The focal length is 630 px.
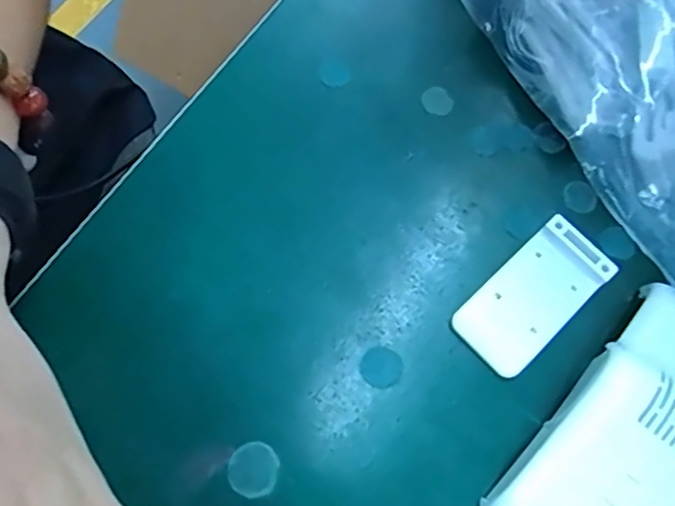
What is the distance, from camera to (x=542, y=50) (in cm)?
24.0

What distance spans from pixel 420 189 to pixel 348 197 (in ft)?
0.09

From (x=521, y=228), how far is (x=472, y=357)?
0.05 meters

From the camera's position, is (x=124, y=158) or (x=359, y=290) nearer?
(x=359, y=290)

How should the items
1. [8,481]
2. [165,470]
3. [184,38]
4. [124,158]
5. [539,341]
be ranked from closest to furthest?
1. [8,481]
2. [165,470]
3. [539,341]
4. [124,158]
5. [184,38]

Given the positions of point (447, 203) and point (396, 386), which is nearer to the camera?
point (396, 386)

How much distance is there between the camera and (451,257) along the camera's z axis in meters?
0.22

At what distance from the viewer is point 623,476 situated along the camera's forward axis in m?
0.17

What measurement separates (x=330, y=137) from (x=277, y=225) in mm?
41

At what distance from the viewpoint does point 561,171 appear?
0.777ft

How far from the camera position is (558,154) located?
9.43 inches

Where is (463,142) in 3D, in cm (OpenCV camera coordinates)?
(4.8, -4.2, 23.7)

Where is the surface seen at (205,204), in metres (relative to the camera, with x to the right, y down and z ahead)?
(-0.047, -0.017, 0.225)

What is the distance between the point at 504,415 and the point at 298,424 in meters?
0.07

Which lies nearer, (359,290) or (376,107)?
(359,290)

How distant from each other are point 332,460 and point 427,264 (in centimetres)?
7.3

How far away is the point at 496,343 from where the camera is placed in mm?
210

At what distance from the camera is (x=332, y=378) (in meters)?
0.20

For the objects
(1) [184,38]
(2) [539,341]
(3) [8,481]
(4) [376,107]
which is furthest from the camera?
(1) [184,38]

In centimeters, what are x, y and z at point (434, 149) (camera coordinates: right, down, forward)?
(3.7, -3.9, 23.7)

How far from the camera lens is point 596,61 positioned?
22.7cm

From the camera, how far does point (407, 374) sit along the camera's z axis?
20.7cm

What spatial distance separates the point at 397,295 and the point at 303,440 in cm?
5.7
